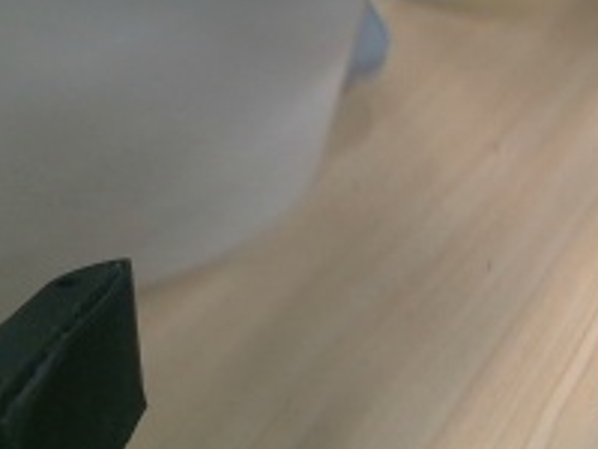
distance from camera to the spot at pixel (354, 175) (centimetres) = 23.4
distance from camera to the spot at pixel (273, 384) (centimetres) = 18.6
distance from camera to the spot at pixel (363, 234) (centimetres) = 21.9
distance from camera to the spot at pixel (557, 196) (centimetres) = 23.9
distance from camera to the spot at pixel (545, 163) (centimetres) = 24.8
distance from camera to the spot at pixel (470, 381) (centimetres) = 19.3
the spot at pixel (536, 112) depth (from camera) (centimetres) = 26.4
